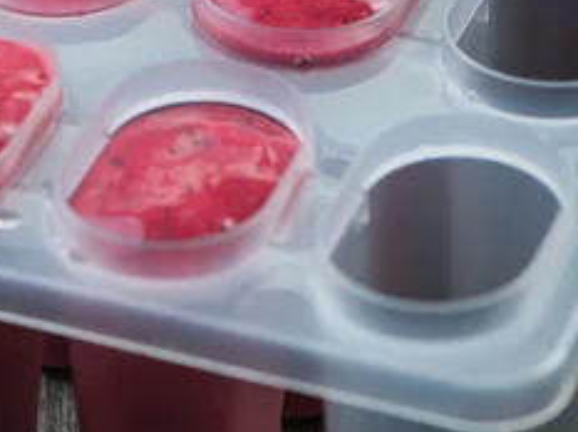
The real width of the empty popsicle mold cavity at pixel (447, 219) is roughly 1.7 in.
